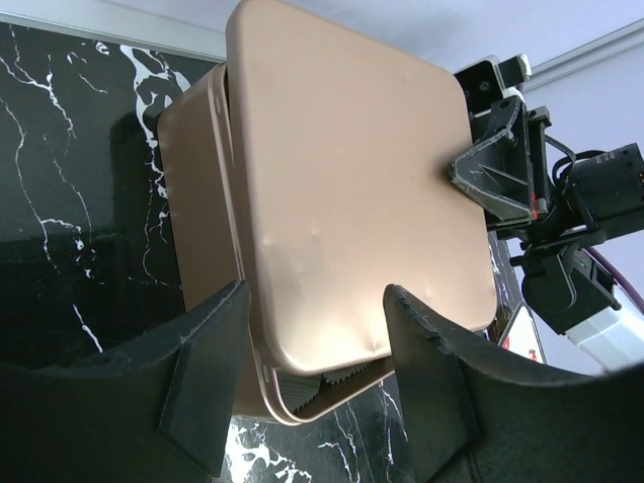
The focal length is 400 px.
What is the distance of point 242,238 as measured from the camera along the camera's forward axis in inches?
6.82

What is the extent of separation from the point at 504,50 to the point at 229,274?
52.2 centimetres

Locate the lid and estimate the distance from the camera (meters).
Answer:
(351,180), 0.204 meters

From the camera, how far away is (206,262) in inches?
7.64

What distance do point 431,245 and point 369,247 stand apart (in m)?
0.052

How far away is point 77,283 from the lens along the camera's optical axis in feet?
0.576

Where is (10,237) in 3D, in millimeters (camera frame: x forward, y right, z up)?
(161, -128, 2)

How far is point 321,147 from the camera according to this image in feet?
0.643

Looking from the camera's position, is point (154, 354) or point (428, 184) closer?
point (154, 354)

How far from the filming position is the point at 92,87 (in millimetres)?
199

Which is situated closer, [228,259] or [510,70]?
[228,259]

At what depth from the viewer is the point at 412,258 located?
22.3cm

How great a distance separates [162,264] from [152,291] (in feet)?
0.049

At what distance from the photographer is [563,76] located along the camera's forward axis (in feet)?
2.095

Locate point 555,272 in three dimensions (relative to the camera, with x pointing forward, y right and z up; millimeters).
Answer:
(345, 206, -28)

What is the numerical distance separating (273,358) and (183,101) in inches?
5.30

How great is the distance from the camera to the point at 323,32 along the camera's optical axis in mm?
207

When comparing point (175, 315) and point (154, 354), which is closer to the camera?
point (154, 354)
